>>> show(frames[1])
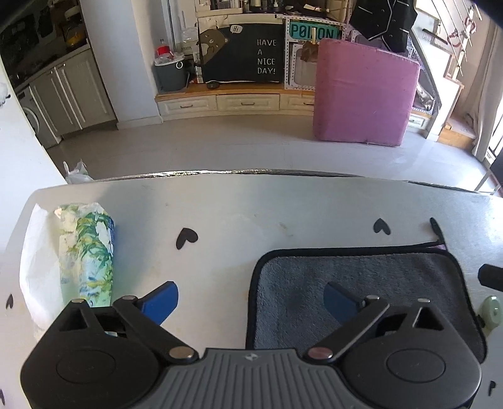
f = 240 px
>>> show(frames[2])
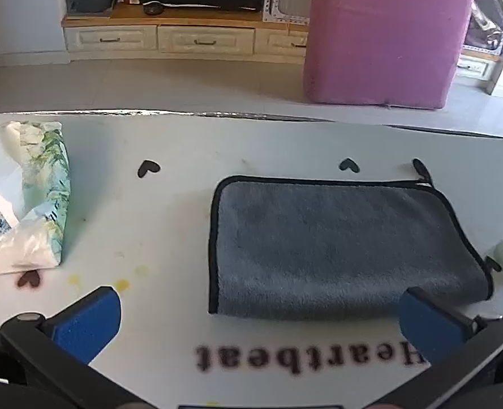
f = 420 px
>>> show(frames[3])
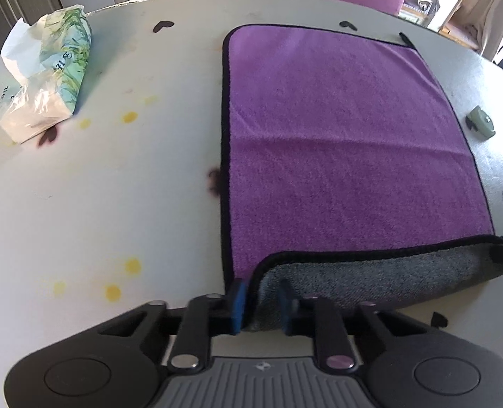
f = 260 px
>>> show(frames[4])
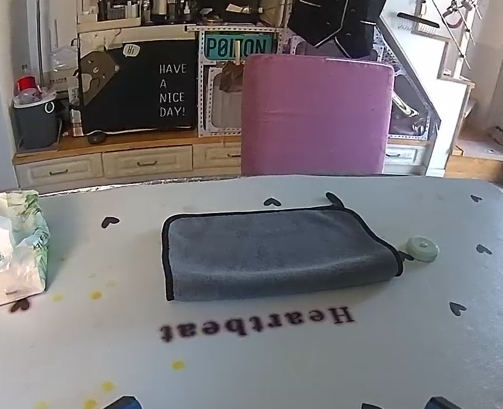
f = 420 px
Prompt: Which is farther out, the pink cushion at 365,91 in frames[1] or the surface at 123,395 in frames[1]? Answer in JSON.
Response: {"estimate": "pink cushion at 365,91 in frames[1]"}

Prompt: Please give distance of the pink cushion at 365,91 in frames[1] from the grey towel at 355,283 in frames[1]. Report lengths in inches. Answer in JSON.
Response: {"estimate_in": 59.0}

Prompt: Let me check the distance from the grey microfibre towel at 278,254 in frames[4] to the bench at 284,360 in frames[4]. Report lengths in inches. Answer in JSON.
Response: {"estimate_in": 6.4}

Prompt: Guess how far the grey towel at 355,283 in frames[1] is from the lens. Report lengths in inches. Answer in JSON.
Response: {"estimate_in": 9.2}

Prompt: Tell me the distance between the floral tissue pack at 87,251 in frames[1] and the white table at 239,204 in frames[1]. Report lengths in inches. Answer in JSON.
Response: {"estimate_in": 7.8}

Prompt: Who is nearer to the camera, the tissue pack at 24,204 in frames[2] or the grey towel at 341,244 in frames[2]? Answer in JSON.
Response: {"estimate": "tissue pack"}

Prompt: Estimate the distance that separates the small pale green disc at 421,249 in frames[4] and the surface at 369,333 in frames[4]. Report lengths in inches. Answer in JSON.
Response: {"estimate_in": 7.5}

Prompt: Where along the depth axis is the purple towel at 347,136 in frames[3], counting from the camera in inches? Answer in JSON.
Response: {"estimate_in": 8.7}

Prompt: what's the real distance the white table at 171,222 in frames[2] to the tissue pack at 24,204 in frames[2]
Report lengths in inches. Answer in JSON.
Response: {"estimate_in": 6.3}

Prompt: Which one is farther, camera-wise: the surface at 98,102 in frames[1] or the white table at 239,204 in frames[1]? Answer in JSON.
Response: {"estimate": "surface at 98,102 in frames[1]"}

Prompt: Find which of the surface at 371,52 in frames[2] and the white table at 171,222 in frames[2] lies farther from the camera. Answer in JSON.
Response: {"estimate": "surface at 371,52 in frames[2]"}

